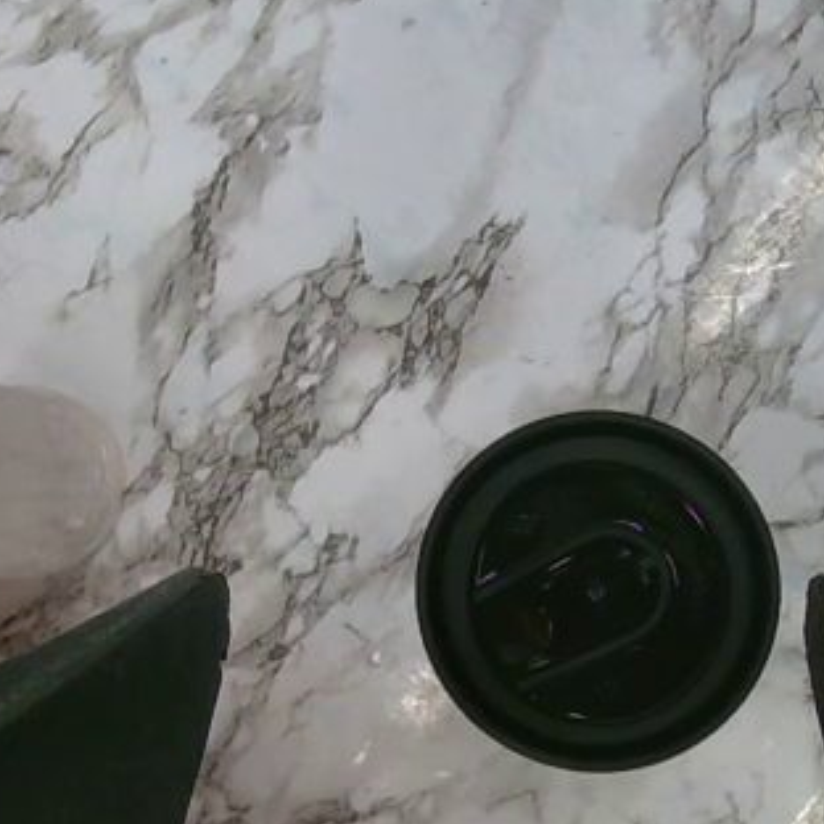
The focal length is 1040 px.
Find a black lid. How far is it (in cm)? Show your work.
Position in the image: (598, 566)
Edge pixels: (418, 591), (777, 591)
Apparent span = 777 - 418 = 359 px
Actual span ~ 8.6 cm
Depth = focal length * actual span / apparent span = 1040 * 8.6 / 359 = 24.9 cm
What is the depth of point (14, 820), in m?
0.091
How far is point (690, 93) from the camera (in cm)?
35.3
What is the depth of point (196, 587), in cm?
13.7
